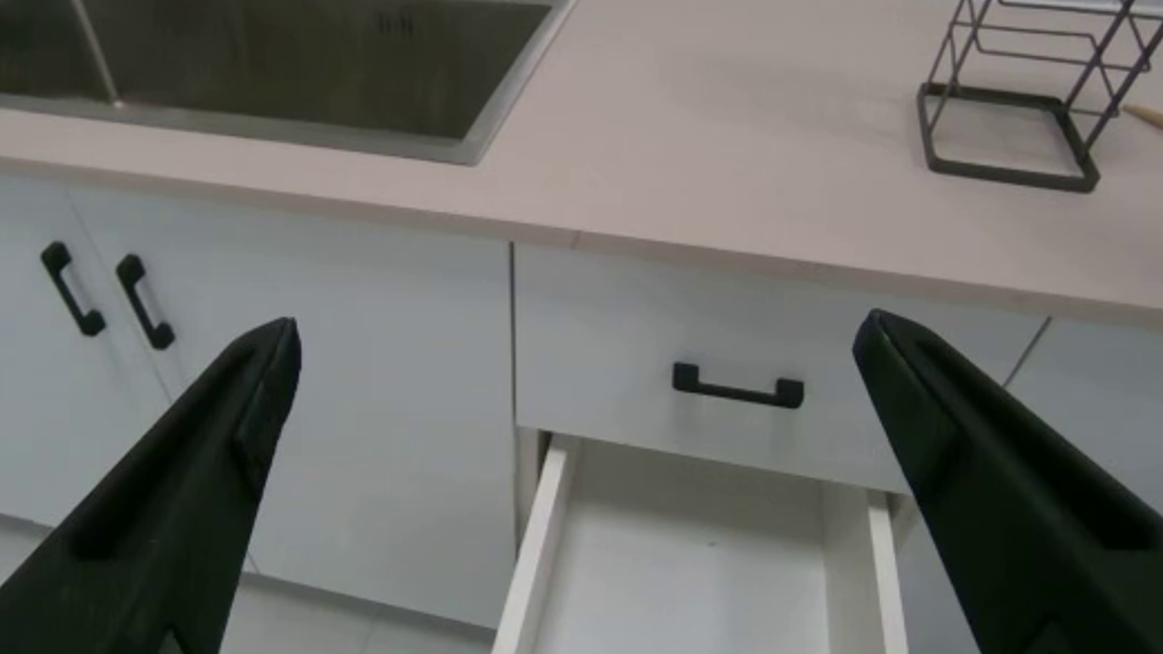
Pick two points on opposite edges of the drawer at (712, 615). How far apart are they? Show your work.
True span ≈ 32.6 cm
Opposite edges: (514, 580), (906, 649)
Span in the image = √((906 - 514)² + (649 - 580)²) = 398 px
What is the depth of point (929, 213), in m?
0.527
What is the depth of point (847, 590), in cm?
70.1
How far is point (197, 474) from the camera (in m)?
0.092
